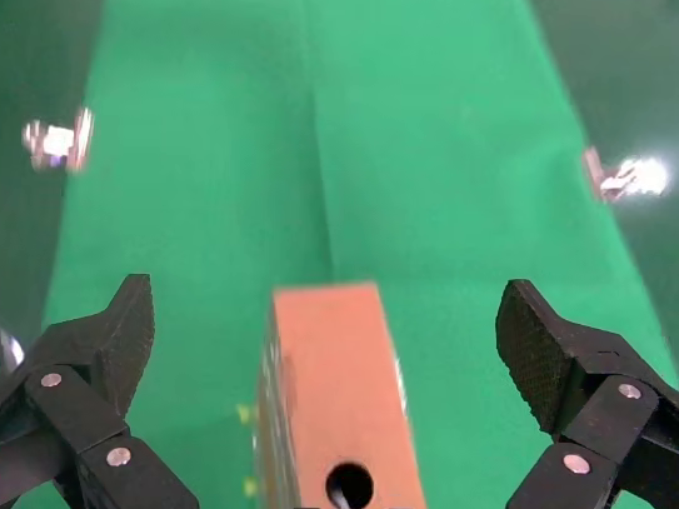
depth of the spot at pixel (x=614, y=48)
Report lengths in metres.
0.728 metres.
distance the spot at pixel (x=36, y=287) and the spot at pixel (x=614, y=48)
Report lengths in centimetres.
73.9 centimetres.
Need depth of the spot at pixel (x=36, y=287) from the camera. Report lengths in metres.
0.484 metres.
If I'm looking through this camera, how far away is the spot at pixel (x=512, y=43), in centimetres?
71.3 centimetres.
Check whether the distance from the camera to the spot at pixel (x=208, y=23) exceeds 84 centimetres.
No.
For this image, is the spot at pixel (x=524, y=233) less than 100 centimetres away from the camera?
Yes.
